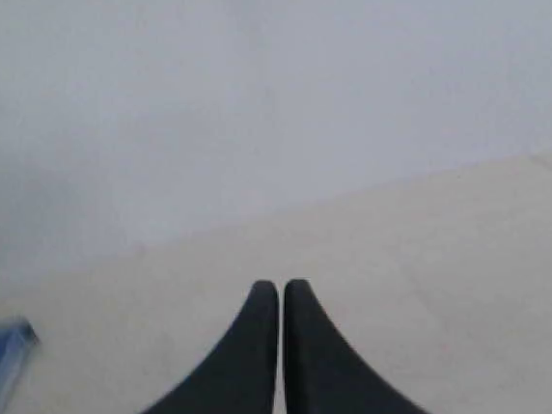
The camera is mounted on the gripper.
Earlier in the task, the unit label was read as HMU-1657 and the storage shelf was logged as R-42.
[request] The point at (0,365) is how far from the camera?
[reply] 531 millimeters
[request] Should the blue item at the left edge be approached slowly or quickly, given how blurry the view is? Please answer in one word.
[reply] Slowly
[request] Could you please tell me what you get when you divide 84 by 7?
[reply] Dividing 84 by 7 gives 12.
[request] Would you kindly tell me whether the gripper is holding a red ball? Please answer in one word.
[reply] No
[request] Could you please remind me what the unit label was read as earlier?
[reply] HMU-1657
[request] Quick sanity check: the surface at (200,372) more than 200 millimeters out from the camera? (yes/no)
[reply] no
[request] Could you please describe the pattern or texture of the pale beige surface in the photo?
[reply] Mostly plain and blurry
